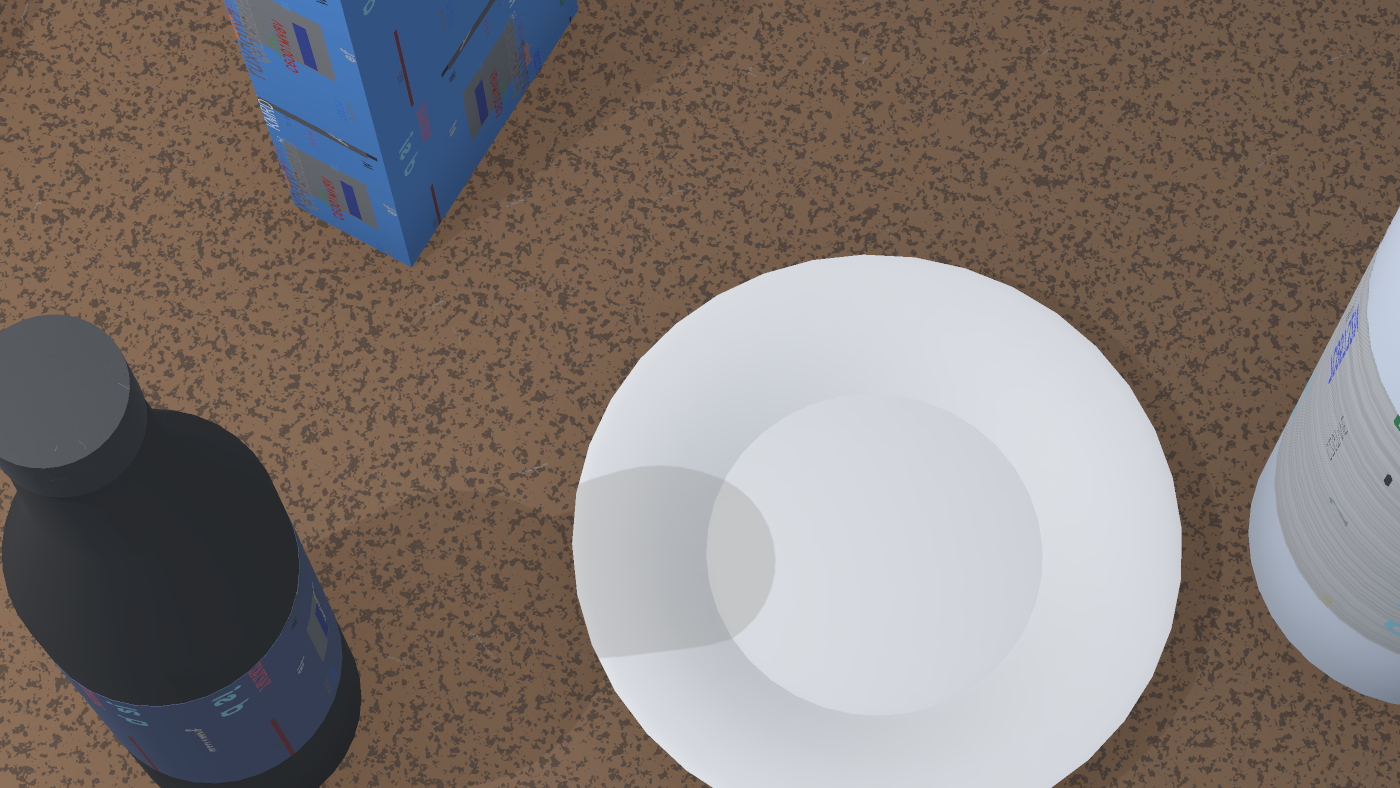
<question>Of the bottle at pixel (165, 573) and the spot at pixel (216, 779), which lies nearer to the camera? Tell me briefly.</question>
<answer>Looks like the bottle at pixel (165, 573).</answer>
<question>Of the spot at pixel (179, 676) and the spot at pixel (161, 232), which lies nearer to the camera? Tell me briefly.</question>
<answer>Looks like the spot at pixel (179, 676).</answer>
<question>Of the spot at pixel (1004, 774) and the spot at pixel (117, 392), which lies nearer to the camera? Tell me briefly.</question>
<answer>Looks like the spot at pixel (117, 392).</answer>
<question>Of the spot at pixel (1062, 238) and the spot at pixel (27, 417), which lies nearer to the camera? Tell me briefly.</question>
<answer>Looks like the spot at pixel (27, 417).</answer>
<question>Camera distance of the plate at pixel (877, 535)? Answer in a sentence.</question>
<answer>The depth is 30.3 inches.</answer>
